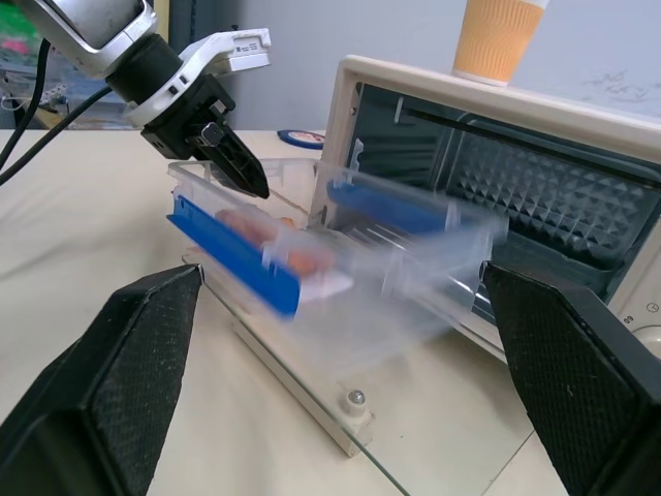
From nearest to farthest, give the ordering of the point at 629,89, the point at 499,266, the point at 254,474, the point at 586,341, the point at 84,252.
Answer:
the point at 586,341, the point at 499,266, the point at 254,474, the point at 84,252, the point at 629,89

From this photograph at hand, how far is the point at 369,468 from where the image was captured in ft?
0.70

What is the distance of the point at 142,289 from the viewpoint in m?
0.07

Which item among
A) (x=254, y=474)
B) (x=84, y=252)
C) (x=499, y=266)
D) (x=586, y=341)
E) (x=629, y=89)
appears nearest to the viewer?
(x=586, y=341)

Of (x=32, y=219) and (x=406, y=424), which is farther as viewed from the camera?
(x=32, y=219)

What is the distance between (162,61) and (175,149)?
0.06m

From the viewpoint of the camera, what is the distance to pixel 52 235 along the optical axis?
366 mm

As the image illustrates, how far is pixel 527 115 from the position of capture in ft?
0.85

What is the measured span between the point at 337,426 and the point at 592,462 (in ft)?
0.60

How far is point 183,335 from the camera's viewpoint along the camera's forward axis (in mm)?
88

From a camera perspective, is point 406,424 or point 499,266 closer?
point 499,266

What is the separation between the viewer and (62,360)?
0.06m

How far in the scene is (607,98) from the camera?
0.48 meters

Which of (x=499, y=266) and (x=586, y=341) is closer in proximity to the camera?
(x=586, y=341)

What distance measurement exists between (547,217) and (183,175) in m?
0.30

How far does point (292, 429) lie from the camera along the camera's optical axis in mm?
229

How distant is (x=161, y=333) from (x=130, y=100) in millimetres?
237

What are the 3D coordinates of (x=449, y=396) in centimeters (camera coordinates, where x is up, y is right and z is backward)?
(-9.9, 8.3, -26.8)

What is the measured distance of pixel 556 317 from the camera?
0.07 meters

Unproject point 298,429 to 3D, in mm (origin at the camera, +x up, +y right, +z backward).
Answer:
(-104, -15, -230)

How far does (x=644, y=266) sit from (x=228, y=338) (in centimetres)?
25.5

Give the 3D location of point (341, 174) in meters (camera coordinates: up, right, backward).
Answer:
(0.064, 0.015, -0.360)

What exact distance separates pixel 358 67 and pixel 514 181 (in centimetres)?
16.8
